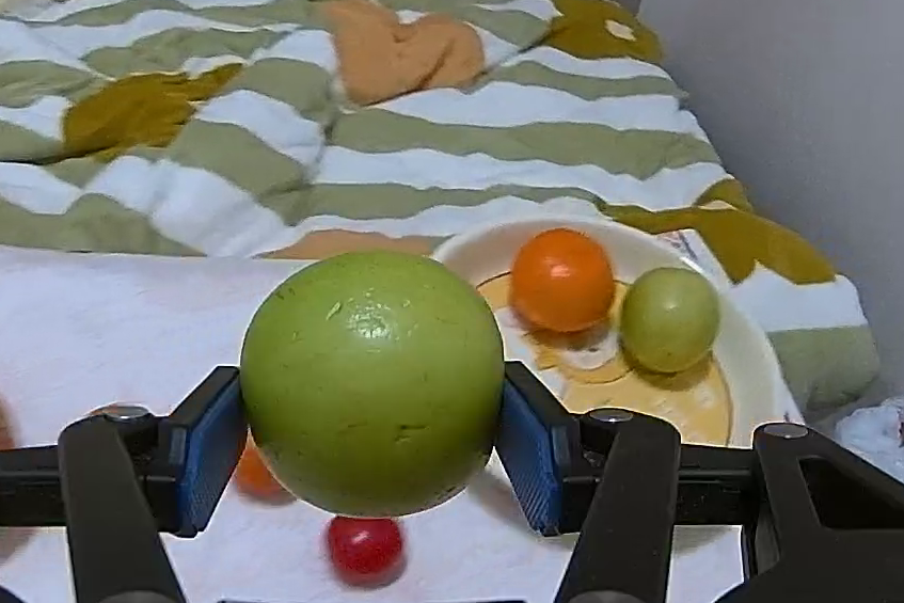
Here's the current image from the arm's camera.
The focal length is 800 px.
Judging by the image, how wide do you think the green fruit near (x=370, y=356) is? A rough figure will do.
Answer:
44 mm
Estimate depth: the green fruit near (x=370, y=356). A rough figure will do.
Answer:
125 mm
